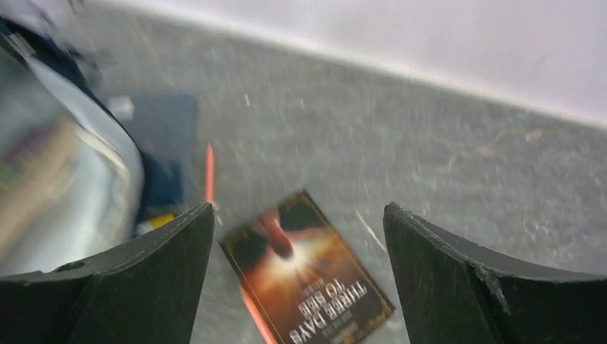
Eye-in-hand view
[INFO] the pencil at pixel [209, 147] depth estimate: 506 millimeters
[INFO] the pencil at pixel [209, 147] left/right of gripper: left
